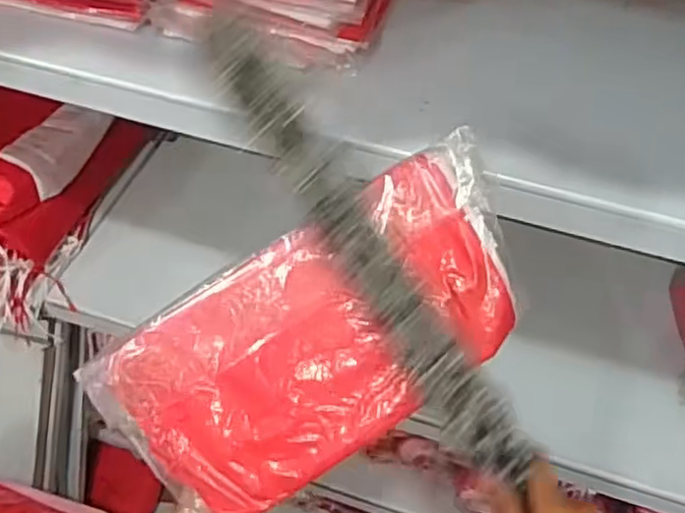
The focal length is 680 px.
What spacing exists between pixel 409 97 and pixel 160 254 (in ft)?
1.63

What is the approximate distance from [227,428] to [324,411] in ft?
0.20

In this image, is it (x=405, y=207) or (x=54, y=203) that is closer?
(x=405, y=207)

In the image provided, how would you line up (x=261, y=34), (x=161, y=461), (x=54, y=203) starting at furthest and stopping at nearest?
(x=54, y=203)
(x=261, y=34)
(x=161, y=461)

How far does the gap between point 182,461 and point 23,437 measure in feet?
2.91

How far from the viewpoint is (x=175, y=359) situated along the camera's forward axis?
41.1cm

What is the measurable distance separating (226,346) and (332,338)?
6.7cm

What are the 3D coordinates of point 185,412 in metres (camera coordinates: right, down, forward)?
(-0.096, 0.096, 0.412)

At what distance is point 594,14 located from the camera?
2.201ft

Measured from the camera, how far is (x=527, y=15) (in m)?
0.66

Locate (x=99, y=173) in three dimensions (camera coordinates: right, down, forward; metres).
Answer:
(-0.330, -0.111, 0.931)

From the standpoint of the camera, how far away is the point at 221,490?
420 millimetres

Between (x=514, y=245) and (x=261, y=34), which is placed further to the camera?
(x=514, y=245)

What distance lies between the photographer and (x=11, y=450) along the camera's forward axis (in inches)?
45.51

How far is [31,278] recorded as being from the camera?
2.781 ft

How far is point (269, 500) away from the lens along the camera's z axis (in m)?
0.43

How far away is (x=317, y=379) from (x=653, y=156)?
319 mm

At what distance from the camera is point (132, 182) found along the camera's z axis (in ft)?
3.16

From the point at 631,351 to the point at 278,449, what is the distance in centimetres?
56.0

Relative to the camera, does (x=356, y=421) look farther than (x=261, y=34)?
No

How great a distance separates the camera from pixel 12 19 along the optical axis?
0.79 meters

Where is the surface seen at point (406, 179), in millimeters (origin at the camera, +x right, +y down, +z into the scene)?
(41, -49, 447)

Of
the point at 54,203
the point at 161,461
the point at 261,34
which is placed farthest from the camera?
the point at 54,203
